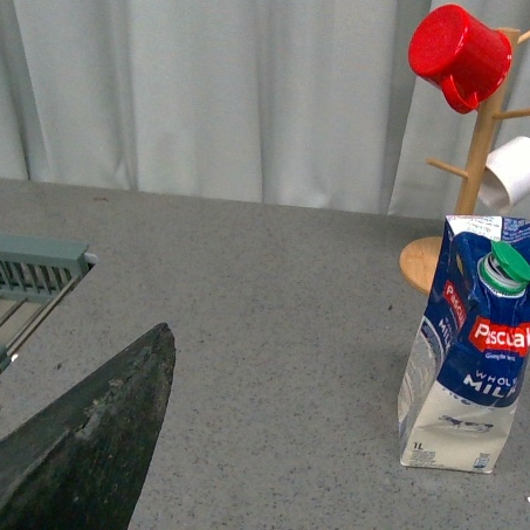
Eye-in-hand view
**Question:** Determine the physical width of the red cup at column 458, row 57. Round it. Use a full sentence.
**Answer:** Edge to edge, the red cup at column 458, row 57 spans 0.09 m.

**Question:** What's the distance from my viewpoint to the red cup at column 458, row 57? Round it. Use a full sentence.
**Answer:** The z-distance from the camera to the red cup at column 458, row 57 is 0.40 m.

